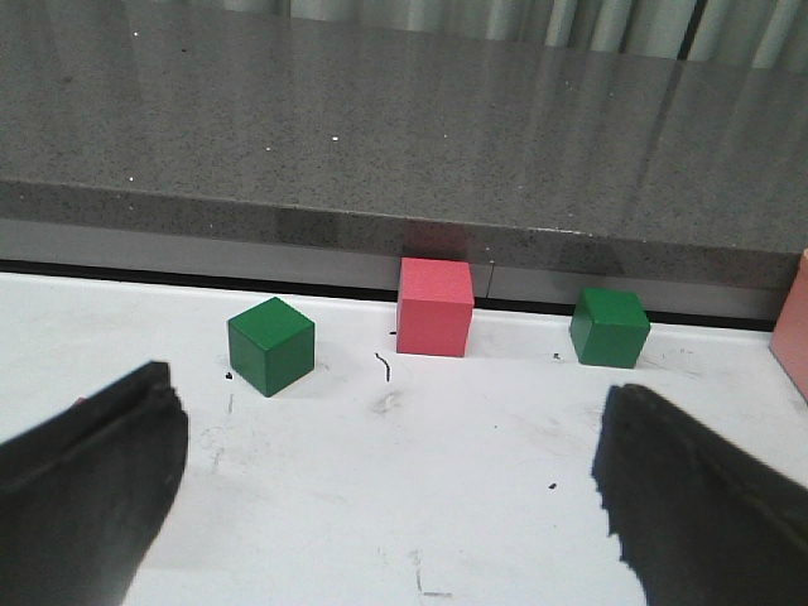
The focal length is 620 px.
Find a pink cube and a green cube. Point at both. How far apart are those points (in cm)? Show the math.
Pink cube: at (436, 297), depth ≈ 50.1 cm
Green cube: at (270, 337), depth ≈ 46.0 cm
Gap across the image ≈ 12.8 cm
Depth gap = 50.1 - 46.0 = 4.1 cm
Distance = sqrt(gap across the image^2 + depth gap^2) = sqrt(12.8^2 + 4.1^2) = 13.4 cm
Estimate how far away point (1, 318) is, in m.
0.519
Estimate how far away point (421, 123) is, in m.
0.709
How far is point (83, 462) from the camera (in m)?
0.075
